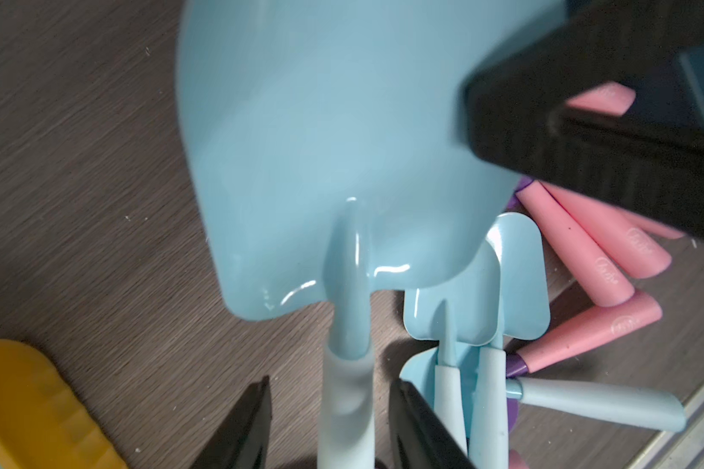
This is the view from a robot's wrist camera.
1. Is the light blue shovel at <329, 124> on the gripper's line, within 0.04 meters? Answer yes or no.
No.
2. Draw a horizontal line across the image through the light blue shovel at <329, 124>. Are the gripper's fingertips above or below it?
Below.
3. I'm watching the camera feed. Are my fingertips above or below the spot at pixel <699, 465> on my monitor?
Above.
